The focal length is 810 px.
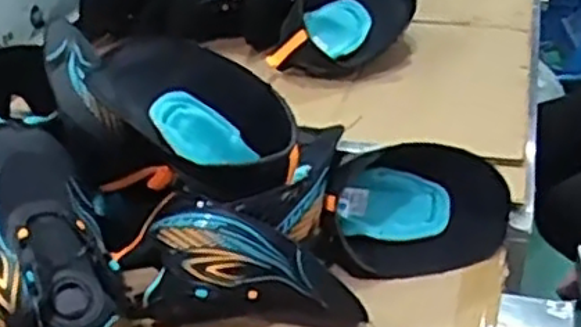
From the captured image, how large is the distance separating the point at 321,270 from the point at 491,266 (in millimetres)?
208

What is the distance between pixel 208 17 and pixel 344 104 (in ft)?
0.85

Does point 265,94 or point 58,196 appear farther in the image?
point 265,94

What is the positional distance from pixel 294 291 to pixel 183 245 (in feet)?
0.30

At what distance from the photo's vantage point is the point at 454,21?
128.5 centimetres

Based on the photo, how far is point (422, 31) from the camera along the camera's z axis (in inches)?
49.47

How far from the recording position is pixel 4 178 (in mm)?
605

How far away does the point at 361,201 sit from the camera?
0.77 meters

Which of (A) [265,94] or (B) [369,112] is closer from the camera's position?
(A) [265,94]

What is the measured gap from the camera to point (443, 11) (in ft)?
4.25

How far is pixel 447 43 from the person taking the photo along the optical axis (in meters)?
1.21

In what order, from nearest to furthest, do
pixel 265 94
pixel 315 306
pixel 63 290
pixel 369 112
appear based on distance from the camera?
pixel 63 290 < pixel 315 306 < pixel 265 94 < pixel 369 112

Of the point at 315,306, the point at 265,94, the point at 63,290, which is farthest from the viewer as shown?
the point at 265,94

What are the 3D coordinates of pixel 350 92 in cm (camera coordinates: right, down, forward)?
(7.9, -9.4, 108.3)

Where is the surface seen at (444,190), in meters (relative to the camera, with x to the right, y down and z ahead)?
(0.144, 0.026, 0.756)

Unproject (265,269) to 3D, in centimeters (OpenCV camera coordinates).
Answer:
(-1.9, 8.1, 61.2)

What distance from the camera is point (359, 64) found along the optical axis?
109.1 centimetres

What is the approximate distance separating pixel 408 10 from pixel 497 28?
0.707 ft

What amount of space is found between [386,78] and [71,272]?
60.8 centimetres

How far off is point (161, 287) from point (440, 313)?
0.24 metres

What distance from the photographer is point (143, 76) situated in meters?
0.69

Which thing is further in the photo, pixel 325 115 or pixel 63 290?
pixel 325 115

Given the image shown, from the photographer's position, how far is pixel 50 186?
2.044 feet
